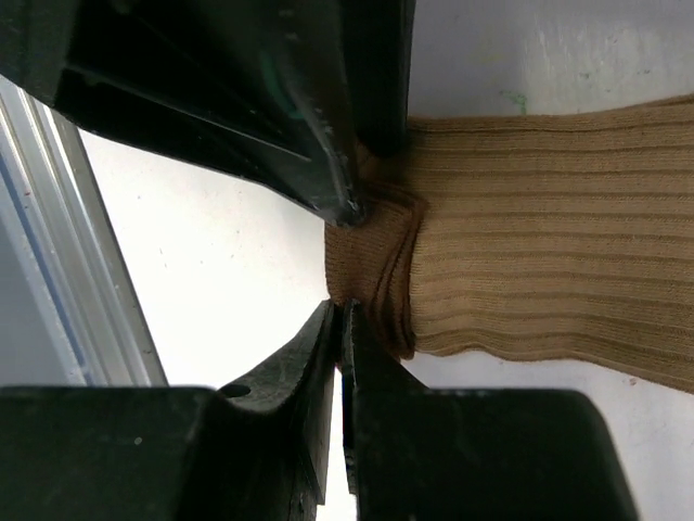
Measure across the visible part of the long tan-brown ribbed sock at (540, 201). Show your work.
Physical size ≈ 7.5 cm
Edges: (540, 116), (540, 359)
Size in pixels = 359 − 116 = 243 px
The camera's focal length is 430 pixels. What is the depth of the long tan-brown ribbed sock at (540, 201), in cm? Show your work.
Distance = focal length × physical size / size in pixels = 430 × 7.5 / 243 = 13.3 cm
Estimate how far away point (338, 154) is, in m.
0.093
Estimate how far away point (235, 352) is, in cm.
21.7
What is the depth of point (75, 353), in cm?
28.6
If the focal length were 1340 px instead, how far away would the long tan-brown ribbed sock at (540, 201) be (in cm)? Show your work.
Distance = focal length × physical size / size in pixels = 1340 × 7.5 / 243 = 41.4 cm
